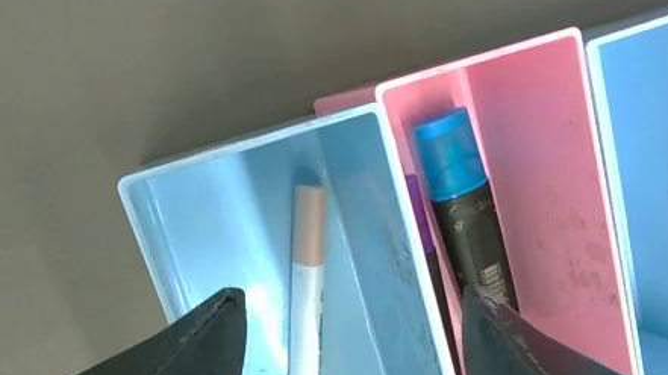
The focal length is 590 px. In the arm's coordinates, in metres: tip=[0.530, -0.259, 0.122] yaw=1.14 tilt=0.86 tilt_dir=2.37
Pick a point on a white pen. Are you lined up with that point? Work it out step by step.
White pen: at (306, 257)
Spot straight below the gripper: (269, 257)
Offset right in the image ≈ 0.013 m
Offset up in the image ≈ 0.000 m
Image right, in the arm's axes = (cos(yaw), sin(yaw)) = (cos(1.14), sin(1.14)) = (0.418, 0.909)
Image up, in the arm's axes = (-sin(yaw), cos(yaw)) = (-0.909, 0.418)
Move = offset right × image right + offset up × image up = 0.013 × (0.418, 0.909) + 0.000 × (-0.909, 0.418) = (0.005, 0.012) m
Target = tip + move = (0.530, -0.259) + (0.005, 0.012) = (0.535, -0.247) m
Length of the move = √(0.005² + 0.012²) = 0.013 m
Lined up (within 0.02 m)? 0.013 < 0.02, so yes
